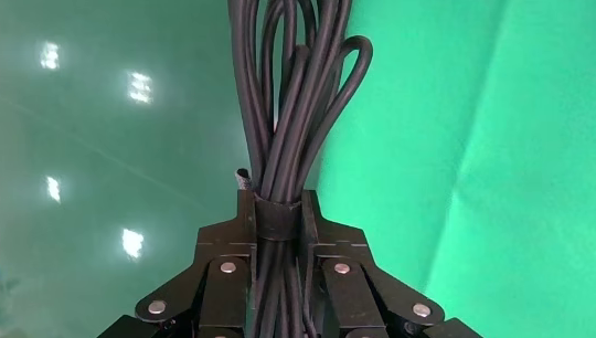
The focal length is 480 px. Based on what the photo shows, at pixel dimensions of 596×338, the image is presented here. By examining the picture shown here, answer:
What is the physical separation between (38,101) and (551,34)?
674 mm

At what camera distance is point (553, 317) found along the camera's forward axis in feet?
1.14

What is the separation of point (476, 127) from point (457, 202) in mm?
57

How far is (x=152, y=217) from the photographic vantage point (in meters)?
0.59

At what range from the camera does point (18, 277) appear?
0.90 metres

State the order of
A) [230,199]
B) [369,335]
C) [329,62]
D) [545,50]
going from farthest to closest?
[230,199] → [545,50] → [329,62] → [369,335]

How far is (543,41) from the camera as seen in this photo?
321 millimetres

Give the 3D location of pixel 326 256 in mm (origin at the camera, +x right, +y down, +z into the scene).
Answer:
(7, 23, 128)

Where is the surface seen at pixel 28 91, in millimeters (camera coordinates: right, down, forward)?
(-421, -122, 717)

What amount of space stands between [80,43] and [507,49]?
0.51m

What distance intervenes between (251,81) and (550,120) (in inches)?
9.69

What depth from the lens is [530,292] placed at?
1.154 ft

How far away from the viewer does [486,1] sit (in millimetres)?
334

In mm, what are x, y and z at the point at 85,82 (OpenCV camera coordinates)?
(-281, -115, 616)

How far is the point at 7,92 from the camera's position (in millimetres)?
760

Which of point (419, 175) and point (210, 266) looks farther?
point (419, 175)

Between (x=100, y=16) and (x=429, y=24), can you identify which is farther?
(x=100, y=16)

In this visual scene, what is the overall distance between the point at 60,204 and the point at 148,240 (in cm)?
22.3

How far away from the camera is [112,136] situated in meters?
0.60

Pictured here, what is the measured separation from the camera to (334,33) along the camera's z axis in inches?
5.83

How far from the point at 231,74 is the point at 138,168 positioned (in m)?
0.20

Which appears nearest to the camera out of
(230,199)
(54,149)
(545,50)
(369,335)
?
(369,335)

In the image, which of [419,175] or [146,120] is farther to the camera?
[146,120]
